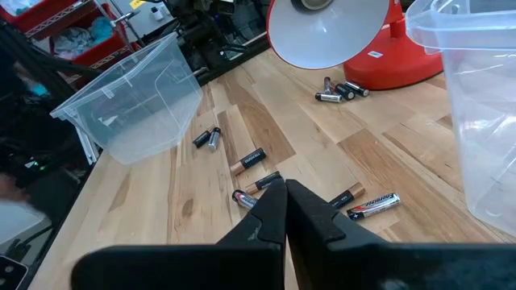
gripper advance to level with the small black-and-silver cylindrical battery at pixel (215, 133)	313 millimeters
fingertip-to-small black-and-silver cylindrical battery at pixel (215, 133) lateral offset	left by 88 millimeters
